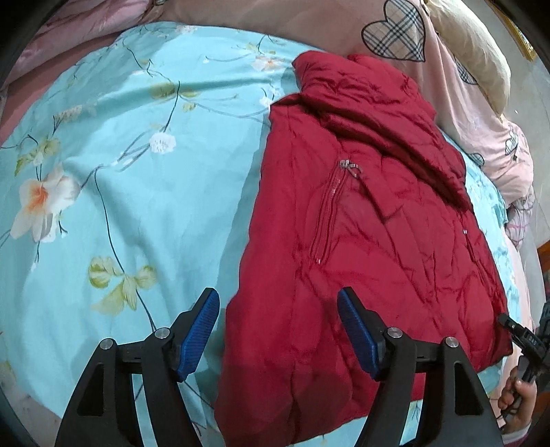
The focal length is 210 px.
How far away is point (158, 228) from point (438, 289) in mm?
312

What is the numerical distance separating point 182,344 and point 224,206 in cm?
12.2

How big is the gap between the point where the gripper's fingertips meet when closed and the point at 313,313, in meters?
0.03

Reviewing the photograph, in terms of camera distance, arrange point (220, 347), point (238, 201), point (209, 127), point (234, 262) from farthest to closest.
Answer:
point (209, 127) > point (238, 201) > point (234, 262) > point (220, 347)

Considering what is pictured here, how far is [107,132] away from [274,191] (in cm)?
20.7

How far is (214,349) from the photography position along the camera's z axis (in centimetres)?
11.9

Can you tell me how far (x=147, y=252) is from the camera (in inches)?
5.26

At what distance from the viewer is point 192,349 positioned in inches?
2.80

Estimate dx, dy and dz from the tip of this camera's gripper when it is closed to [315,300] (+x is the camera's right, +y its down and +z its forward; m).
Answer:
(0.026, 0.012, 0.007)

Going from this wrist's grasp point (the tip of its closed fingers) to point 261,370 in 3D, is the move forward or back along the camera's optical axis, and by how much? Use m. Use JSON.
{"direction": "back", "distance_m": 0.038}

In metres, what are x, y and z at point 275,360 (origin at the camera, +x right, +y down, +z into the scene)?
(-0.001, 0.071, 0.102)

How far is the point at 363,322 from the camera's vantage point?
0.08 meters

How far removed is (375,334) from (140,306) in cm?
13.8

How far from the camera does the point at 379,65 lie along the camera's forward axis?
1.102 feet

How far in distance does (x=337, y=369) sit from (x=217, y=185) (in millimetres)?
171

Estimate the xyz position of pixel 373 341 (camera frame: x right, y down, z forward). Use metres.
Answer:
(0.037, 0.043, 0.069)

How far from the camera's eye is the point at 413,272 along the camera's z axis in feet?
0.63

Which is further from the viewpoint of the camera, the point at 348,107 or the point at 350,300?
the point at 348,107

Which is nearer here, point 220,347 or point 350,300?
point 350,300

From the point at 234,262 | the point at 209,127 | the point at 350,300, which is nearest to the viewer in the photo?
the point at 350,300

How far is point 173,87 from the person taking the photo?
21.6 centimetres

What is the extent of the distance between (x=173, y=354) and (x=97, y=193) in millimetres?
160

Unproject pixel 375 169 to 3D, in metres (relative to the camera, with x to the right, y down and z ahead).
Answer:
(0.123, -0.076, 0.239)

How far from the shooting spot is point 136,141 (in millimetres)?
173

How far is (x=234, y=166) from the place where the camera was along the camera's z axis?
195 millimetres

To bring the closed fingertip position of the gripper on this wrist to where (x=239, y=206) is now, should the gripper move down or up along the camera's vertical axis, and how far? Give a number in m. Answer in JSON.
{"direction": "up", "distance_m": 0.055}

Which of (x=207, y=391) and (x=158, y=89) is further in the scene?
(x=158, y=89)
